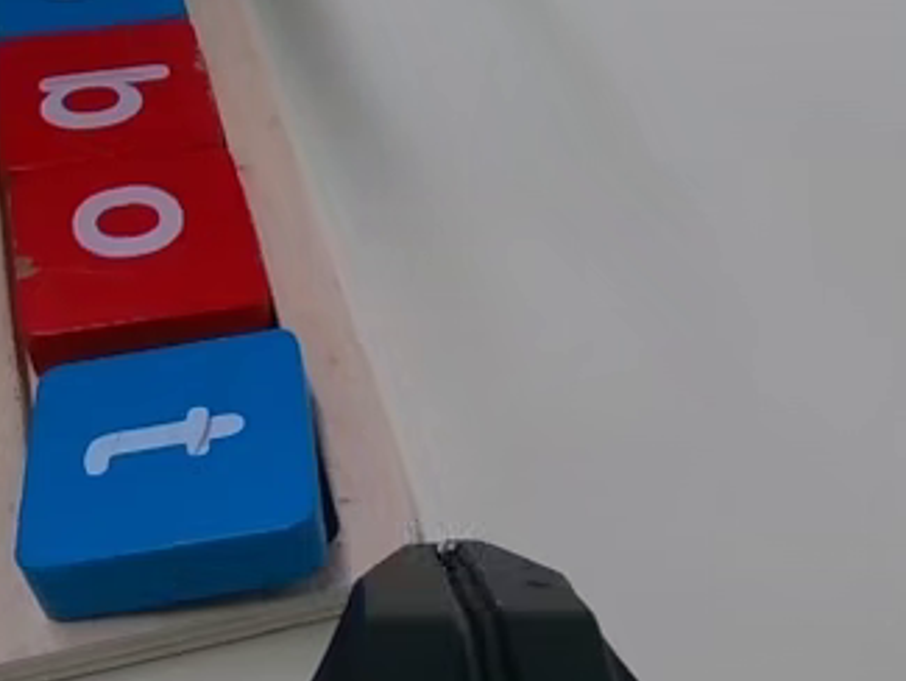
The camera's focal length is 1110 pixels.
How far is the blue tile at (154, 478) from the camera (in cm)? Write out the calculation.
Real size ≈ 3.3 cm
Opposite edges: (24, 500), (316, 451)
Apparent size = √((316 − 24)² + (500 − 451)²) = 296 px
Depth = focal length × real size / apparent size = 1110 × 3.3 / 296 = 12.4 cm
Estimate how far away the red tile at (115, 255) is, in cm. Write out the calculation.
Real size ≈ 3.1 cm
Opposite edges: (16, 275), (252, 230)
Apparent size = √((252 − 16)² + (275 − 230)²) = 240 px
Depth = focal length × real size / apparent size = 1110 × 3.1 / 240 = 14.3 cm
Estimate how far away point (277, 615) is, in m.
0.13
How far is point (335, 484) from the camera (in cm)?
13.8
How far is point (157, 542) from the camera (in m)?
0.12
